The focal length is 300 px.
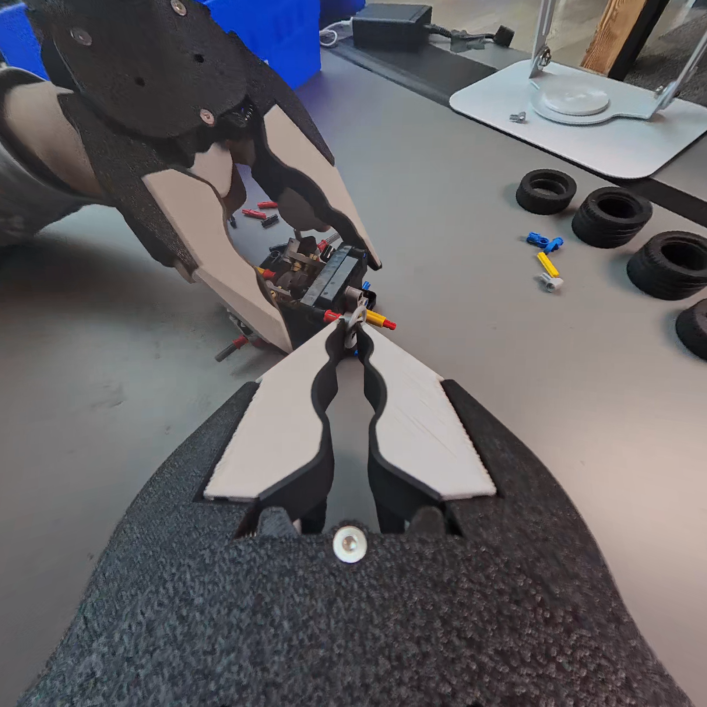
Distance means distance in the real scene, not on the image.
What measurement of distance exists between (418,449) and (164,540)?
0.183ft

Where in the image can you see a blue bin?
(275, 34)

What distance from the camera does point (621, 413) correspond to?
167mm

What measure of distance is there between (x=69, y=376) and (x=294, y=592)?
245 mm

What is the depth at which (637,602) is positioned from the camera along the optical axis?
12.9 cm

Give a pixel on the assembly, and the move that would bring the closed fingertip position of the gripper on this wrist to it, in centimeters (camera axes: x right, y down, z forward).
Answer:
(333, 275), offset (-1.2, -3.0, 1.5)

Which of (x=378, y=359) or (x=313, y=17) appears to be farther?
(x=313, y=17)

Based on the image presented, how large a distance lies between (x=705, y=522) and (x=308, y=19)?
57.9 centimetres

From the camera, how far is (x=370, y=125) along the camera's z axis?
0.338 metres

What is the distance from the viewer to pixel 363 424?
17.5 centimetres

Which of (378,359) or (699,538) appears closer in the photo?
(378,359)

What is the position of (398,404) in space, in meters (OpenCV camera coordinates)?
(0.013, 0.015, 0.087)

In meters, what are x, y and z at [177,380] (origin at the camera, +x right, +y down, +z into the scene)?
(-0.117, 0.018, 0.197)

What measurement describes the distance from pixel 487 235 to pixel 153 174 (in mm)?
227

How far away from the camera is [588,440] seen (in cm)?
16.2

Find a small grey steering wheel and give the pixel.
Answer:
[354, 321]

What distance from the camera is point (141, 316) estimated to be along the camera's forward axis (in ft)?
0.742

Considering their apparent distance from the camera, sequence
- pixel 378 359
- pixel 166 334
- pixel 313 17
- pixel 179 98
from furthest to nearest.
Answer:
pixel 313 17 → pixel 166 334 → pixel 179 98 → pixel 378 359

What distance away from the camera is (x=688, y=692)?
0.115 metres

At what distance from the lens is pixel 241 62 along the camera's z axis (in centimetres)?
14.1
